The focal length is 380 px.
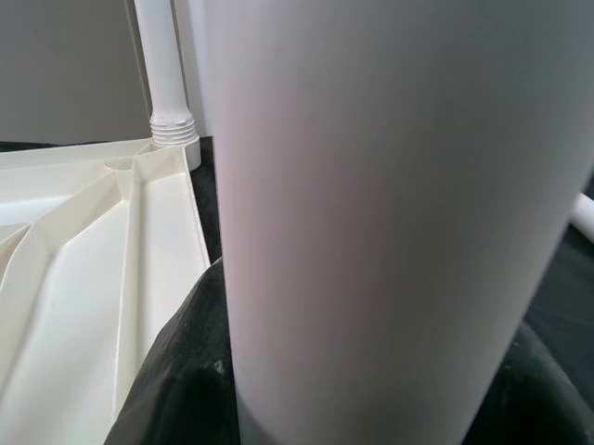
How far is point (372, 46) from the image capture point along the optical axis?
0.040 m

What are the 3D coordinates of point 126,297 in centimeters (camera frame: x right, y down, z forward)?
(-10.8, 5.0, 23.7)

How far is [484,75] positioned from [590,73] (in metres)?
0.012

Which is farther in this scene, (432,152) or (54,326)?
(54,326)

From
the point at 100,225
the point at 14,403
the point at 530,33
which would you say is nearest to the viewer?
the point at 530,33

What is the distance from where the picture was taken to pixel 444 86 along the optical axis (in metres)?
0.041

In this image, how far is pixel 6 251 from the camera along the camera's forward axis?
28.8cm

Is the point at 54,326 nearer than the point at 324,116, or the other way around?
the point at 324,116

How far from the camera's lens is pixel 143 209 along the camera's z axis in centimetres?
32.5

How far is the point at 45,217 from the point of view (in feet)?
1.016

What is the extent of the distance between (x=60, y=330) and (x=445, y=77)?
25.8 cm

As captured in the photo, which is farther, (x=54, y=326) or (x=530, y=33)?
(x=54, y=326)

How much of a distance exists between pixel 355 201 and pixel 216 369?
3.4 cm

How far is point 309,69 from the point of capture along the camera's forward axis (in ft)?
0.138

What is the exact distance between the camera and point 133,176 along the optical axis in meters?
0.346

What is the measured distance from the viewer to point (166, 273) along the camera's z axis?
10.11 inches

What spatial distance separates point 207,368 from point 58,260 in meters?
0.286

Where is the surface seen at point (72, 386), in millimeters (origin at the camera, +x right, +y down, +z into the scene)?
(-115, 86, 191)

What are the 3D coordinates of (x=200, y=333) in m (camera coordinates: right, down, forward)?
(-0.016, 0.019, 0.062)

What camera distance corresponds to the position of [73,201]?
329 mm

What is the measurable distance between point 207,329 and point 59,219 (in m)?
0.311

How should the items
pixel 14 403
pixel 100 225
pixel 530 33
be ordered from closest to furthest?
pixel 530 33, pixel 14 403, pixel 100 225
